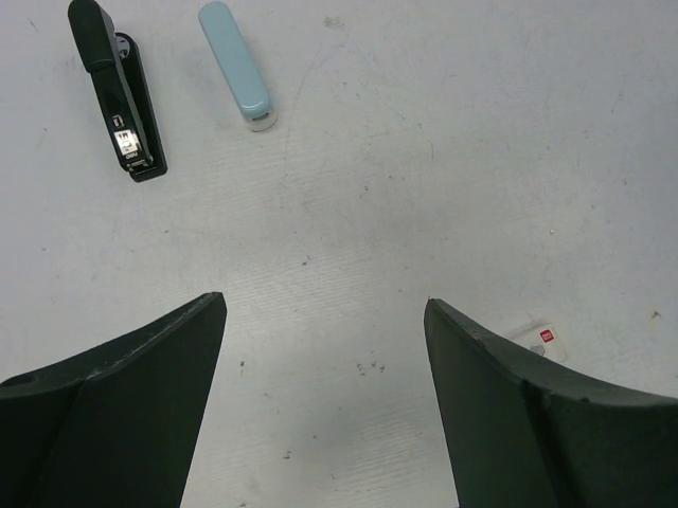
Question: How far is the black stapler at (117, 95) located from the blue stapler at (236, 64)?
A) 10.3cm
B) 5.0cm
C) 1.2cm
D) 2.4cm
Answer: A)

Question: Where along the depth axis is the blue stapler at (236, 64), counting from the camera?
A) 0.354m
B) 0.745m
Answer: A)

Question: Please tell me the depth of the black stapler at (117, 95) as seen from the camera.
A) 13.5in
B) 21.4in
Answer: A)

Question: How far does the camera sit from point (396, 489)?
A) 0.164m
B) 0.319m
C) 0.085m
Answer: B)

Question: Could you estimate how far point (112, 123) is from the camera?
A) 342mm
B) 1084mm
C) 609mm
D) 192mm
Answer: A)

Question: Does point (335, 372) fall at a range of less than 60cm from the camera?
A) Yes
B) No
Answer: A)

